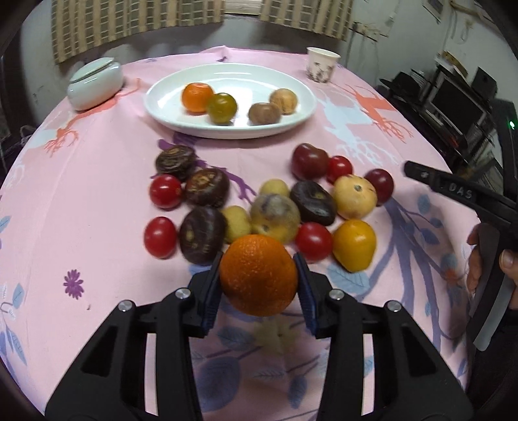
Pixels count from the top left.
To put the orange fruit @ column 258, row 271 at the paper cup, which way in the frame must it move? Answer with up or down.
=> up
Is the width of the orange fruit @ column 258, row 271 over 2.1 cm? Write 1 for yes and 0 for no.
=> 1
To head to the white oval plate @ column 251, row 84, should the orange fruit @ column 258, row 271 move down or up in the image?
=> up
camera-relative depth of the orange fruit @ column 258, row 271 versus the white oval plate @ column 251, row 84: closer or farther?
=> closer
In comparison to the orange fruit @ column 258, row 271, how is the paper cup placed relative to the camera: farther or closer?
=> farther
